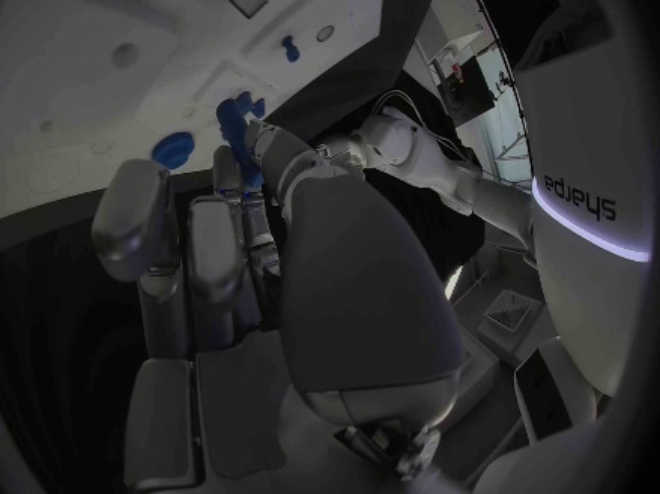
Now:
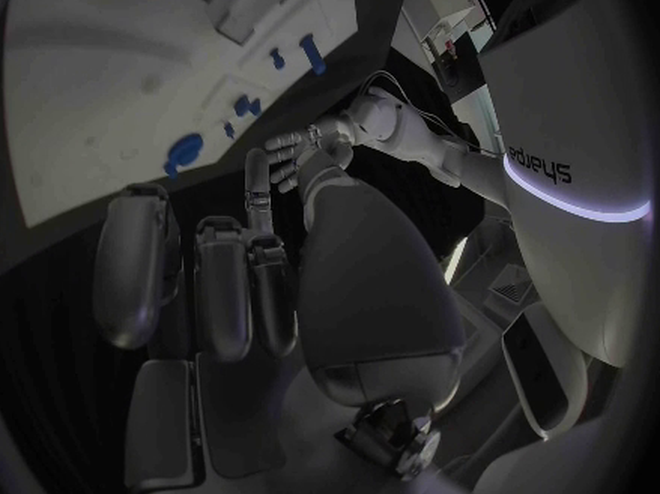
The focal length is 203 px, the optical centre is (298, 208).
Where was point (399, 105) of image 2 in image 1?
[414, 128]
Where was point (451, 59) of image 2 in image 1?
[457, 82]
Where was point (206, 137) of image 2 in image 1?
[199, 138]
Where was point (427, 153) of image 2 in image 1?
[440, 180]
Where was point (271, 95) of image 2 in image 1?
[277, 97]
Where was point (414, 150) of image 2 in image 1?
[427, 176]
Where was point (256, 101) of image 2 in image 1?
[260, 101]
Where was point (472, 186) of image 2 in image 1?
[485, 215]
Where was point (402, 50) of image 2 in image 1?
[409, 70]
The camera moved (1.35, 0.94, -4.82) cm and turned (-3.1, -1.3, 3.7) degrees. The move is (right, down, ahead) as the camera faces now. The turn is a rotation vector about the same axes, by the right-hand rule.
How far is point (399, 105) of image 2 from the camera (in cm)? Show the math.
Same point in image 1: (414, 128)
Lens distortion: too large to triangulate
Depth by eye ≈ 42.9 cm
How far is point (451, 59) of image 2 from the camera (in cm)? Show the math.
Same point in image 1: (457, 82)
Lens distortion: too large to triangulate
Depth by eye ≈ 114.2 cm
